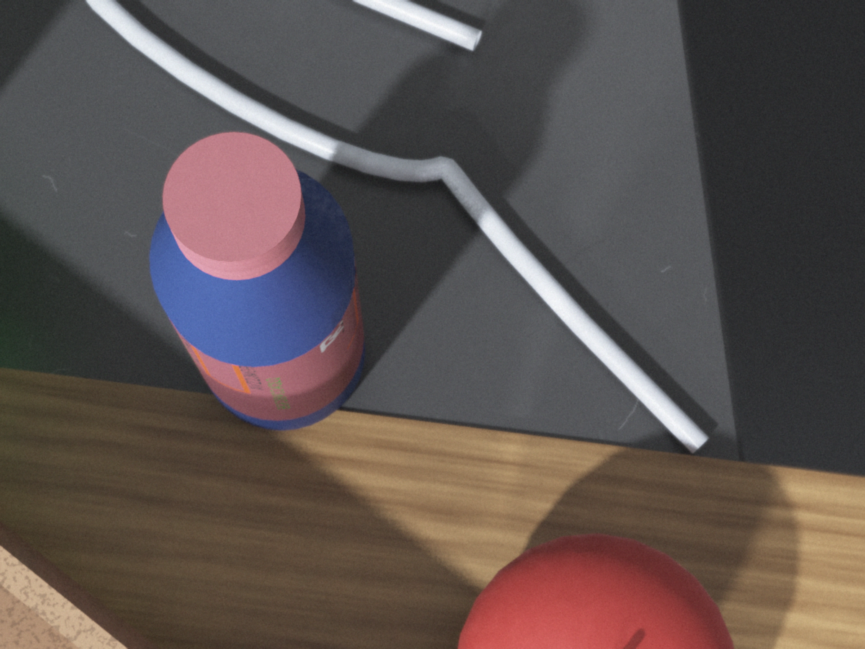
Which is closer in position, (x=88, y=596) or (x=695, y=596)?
(x=695, y=596)

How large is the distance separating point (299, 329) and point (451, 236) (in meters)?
0.120

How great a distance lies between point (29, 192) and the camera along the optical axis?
0.457m

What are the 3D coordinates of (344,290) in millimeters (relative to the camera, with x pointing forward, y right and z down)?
(351, -21, -8)

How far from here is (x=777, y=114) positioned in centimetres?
117.0

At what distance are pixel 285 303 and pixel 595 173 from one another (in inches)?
6.22

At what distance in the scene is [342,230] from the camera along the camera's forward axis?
1.149ft

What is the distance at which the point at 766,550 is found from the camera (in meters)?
0.427

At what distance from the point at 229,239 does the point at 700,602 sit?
0.154m

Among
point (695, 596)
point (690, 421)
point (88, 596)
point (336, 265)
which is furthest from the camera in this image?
point (690, 421)

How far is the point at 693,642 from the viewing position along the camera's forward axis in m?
0.358

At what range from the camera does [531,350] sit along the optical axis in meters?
0.445

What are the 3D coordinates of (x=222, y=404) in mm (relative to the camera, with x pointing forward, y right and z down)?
(437, -63, 24)

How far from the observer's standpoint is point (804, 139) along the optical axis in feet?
3.819

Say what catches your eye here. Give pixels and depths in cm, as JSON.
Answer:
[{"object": "bottle", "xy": [259, 281], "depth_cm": 32.8}]

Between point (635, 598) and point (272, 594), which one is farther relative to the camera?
point (272, 594)

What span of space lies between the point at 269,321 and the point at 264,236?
1.28 inches

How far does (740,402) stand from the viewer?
110.4 centimetres
